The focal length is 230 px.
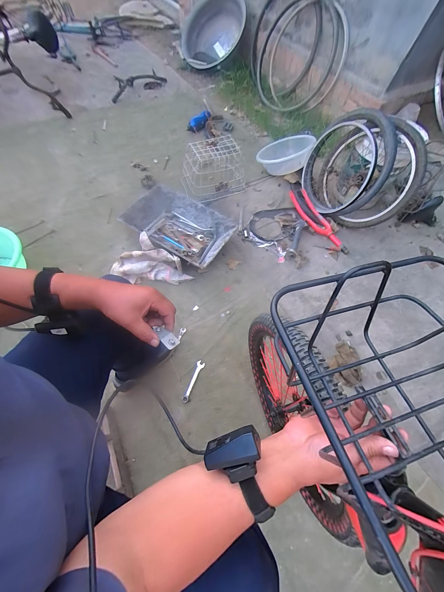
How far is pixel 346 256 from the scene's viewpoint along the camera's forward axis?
1193 mm

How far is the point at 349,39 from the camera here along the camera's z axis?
1.256 m

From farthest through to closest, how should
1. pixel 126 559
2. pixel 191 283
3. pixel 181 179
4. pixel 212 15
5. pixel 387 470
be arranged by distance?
pixel 212 15 → pixel 181 179 → pixel 191 283 → pixel 387 470 → pixel 126 559

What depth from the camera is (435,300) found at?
3.586 ft

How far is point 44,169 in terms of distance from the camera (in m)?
1.428

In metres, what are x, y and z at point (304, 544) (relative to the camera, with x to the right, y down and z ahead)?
(0.241, 0.726, 0.669)

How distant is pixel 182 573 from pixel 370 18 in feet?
6.759

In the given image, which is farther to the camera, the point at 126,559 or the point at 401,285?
the point at 401,285

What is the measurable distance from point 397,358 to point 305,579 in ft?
2.625

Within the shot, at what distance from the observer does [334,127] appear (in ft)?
3.560

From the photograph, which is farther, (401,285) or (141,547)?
(401,285)

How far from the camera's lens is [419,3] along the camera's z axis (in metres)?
1.022

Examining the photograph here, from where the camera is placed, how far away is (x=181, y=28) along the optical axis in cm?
182.0

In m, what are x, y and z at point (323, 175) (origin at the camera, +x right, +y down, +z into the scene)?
(0.538, -0.639, 1.211)

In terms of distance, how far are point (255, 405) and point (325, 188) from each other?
1157 mm

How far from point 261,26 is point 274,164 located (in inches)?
37.39

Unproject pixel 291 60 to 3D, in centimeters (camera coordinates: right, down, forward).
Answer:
(47.9, -162.9, 157.9)

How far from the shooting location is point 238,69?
1.683 metres

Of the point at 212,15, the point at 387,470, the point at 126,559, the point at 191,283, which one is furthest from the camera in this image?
the point at 212,15

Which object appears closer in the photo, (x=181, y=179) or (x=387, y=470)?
(x=387, y=470)

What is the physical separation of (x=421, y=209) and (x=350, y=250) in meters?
0.430

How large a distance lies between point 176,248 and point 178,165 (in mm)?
773

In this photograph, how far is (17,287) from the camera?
12.93 inches
